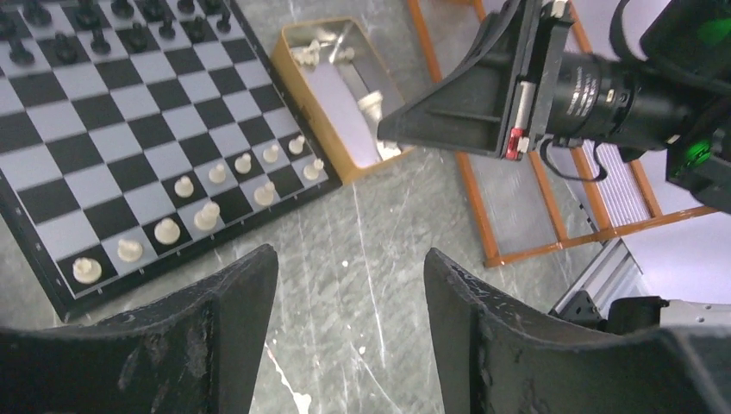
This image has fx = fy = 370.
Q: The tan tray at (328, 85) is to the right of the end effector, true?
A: no
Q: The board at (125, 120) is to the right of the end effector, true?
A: no
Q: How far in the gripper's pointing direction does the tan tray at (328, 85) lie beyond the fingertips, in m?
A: 0.352
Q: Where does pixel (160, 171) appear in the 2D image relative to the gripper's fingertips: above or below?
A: above
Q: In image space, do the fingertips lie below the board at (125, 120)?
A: yes
